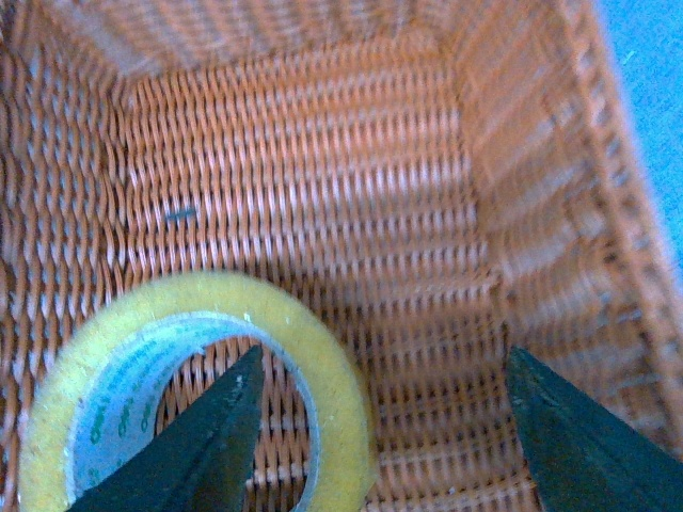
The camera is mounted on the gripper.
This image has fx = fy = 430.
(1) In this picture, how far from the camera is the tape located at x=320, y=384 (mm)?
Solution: Around 123 mm.
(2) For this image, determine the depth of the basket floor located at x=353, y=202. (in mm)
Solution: Close to 197 mm.
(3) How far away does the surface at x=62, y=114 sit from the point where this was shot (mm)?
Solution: The camera is 187 mm from the surface at x=62, y=114.
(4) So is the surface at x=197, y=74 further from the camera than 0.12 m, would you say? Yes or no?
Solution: Yes.
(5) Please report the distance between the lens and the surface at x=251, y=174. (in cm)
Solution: Somewhere near 20 cm.
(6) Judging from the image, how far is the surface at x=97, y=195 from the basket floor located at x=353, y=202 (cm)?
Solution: Around 12 cm.
